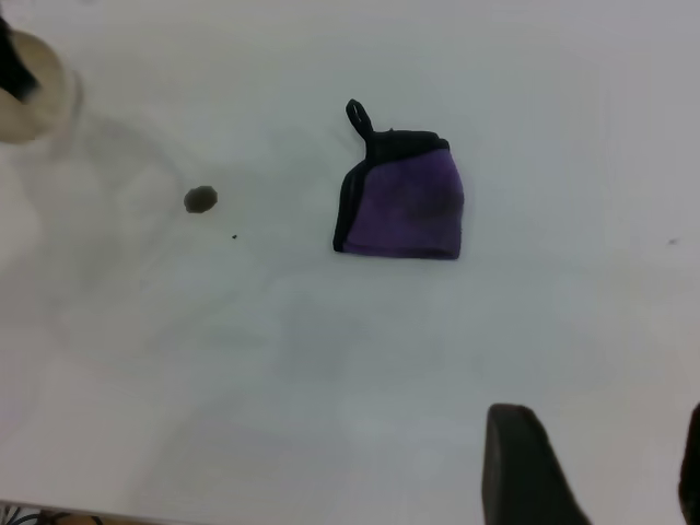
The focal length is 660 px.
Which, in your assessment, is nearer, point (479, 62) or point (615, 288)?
point (615, 288)

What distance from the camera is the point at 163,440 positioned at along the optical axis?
0.497 metres

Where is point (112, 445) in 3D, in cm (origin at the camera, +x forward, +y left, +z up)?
(49.9, 17.3, -13.2)

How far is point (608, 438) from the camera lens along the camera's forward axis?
0.467 meters

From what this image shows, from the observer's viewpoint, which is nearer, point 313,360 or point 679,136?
point 313,360

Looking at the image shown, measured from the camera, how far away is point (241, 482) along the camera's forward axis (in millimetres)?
475

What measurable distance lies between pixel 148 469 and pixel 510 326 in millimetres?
291

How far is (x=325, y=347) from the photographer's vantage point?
1.719ft

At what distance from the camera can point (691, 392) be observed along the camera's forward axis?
18.84 inches

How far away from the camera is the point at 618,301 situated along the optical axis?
52.1 cm

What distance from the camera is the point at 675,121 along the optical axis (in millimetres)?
610

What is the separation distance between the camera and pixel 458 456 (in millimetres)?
470

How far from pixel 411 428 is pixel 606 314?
17.6 centimetres

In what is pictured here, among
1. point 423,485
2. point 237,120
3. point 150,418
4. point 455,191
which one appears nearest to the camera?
point 423,485

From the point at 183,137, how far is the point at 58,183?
12.6 centimetres

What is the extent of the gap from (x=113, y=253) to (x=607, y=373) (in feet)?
1.379

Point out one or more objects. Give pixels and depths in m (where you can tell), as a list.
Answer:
- cup [34,96]
- stain [199,198]: 0.617 m
- rag [406,202]: 0.569 m

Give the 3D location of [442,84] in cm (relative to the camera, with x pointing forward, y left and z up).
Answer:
(66.4, -9.8, 18.2)
